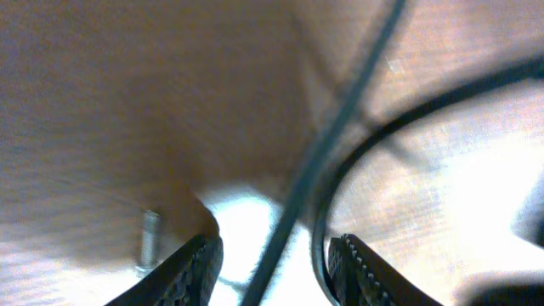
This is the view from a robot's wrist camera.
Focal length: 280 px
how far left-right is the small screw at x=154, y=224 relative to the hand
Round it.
Left by 4 centimetres.
